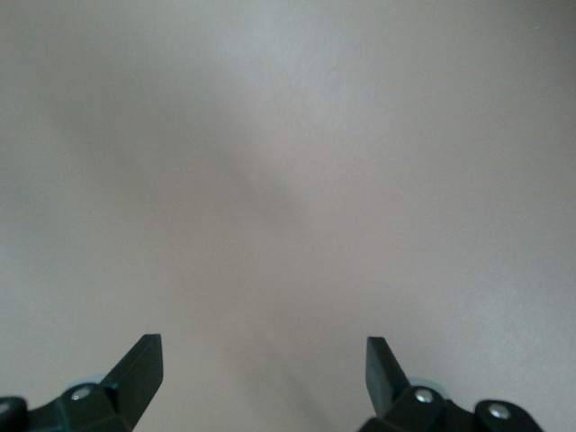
<question>How far does the camera sit from the surface at 245,342?
[A] 313 mm [B] 1218 mm [C] 618 mm [D] 2401 mm</question>
<answer>A</answer>
<question>How far off is the surface at 487,226 from whoever took this picture?
[A] 276 mm [B] 133 mm [C] 576 mm</question>
<answer>A</answer>
<question>So how far is the surface at 434,313 from the surface at 505,154?
[A] 70 mm [B] 139 mm</question>
<answer>B</answer>
<question>In this picture, how far from the camera is the surface at 331,193?
[A] 496 mm [B] 176 mm [C] 105 mm [D] 295 mm</question>
<answer>D</answer>
